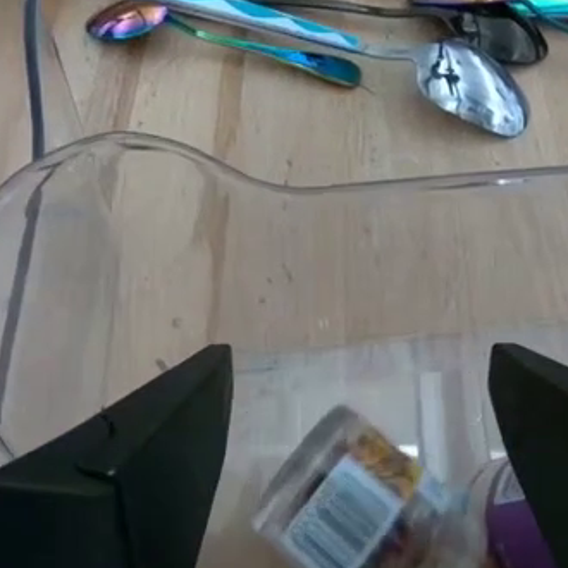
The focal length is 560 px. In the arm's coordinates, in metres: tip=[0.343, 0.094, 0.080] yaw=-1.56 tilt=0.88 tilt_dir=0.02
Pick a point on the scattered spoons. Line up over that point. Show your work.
Scattered spoons: at (467, 52)
Where the gripper would land: (347, 428)
Offset right in the picture ≈ 0.062 m
Offset up in the picture ≈ 0.172 m
Picture right, in the arm's axes = (cos(yaw), sin(yaw)) = (cos(-1.56), sin(-1.56)) = (0.011, -1.000)
Picture up, in the arm's axes = (-sin(yaw), cos(yaw)) = (1.000, 0.011)
Move = offset right × picture right + offset up × picture up = 0.062 × (0.011, -1.000) + 0.172 × (1.000, 0.011) = (0.173, -0.060) m
Goal = tip + move = (0.343, 0.094) + (0.173, -0.060) = (0.516, 0.034) m
Distance to move = √(0.173² + (-0.060)²) = 0.183 m
Lined up before moving (within 0.02 m)? 0.183 ≥ 0.02, so no
